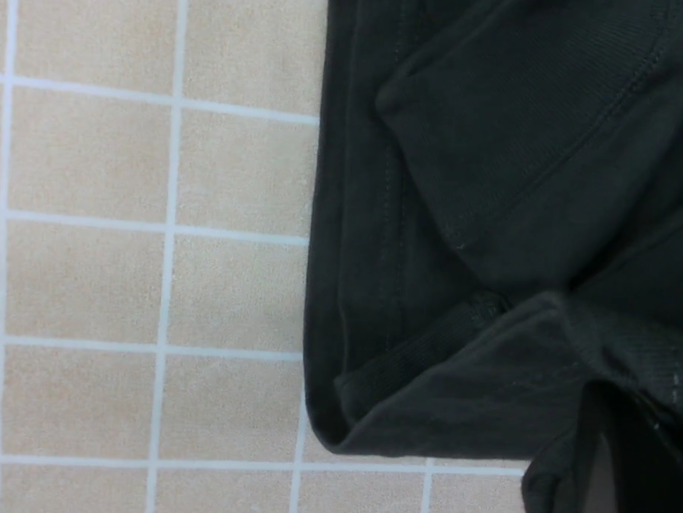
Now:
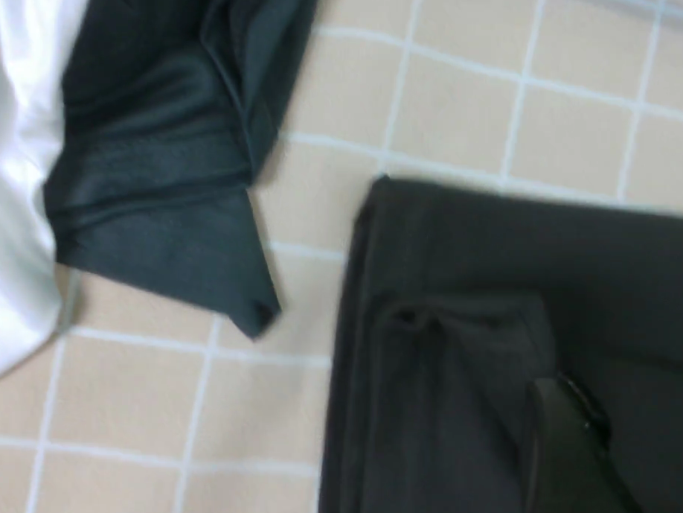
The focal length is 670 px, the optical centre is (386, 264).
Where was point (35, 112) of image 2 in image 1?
out of view
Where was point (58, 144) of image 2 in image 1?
out of view
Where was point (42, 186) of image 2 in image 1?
out of view
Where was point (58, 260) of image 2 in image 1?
out of view
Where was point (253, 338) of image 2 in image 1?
out of view
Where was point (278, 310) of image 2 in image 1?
out of view
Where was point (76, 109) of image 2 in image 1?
out of view
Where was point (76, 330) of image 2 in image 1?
out of view
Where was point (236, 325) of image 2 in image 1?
out of view
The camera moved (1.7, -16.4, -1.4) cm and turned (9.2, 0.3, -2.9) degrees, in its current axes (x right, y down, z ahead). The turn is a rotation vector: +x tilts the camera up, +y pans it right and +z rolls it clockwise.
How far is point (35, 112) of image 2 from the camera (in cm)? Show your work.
Same point in image 1: out of view, so can't triangulate
Depth ≈ 19.0 cm
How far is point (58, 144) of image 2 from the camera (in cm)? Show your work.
Same point in image 1: out of view, so can't triangulate
Depth ≈ 19.3 cm
